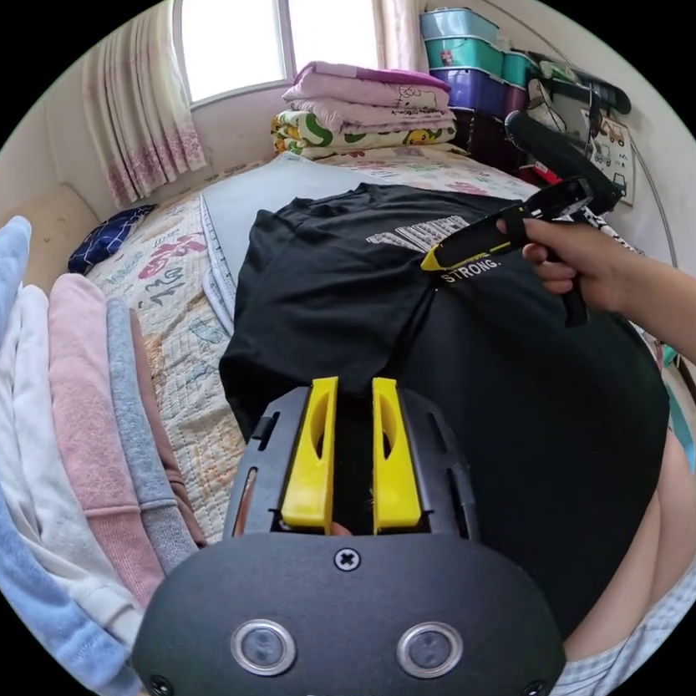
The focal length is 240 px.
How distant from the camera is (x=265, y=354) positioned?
8.30 inches

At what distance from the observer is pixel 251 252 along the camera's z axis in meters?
0.340

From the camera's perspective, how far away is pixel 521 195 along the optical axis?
1.977 feet

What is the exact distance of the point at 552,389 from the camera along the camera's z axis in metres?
0.162

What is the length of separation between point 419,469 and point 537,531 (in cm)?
14.3

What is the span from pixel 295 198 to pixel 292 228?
14.2cm

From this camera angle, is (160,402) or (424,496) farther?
(160,402)

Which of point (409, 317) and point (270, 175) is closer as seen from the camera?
point (409, 317)

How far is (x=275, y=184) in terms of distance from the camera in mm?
646

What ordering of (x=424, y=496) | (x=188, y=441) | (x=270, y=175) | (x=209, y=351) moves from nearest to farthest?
1. (x=424, y=496)
2. (x=188, y=441)
3. (x=209, y=351)
4. (x=270, y=175)

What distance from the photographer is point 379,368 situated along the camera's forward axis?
0.192 metres

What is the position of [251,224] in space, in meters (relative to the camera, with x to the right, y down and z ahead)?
(-0.198, -0.260, 0.434)

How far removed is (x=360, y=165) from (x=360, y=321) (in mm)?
858

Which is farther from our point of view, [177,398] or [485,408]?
[177,398]

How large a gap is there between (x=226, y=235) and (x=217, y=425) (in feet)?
1.316

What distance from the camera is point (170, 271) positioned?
15.59 inches

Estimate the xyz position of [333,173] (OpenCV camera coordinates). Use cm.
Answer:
(-4.8, -57.1, 65.4)

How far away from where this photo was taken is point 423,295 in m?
0.238

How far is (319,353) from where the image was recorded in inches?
8.25

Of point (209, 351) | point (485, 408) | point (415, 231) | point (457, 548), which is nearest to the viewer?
point (457, 548)

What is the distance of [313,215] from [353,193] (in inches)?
5.46

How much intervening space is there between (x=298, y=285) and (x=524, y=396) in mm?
257

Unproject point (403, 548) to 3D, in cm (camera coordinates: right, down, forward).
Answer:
(1.3, 4.7, 4.2)
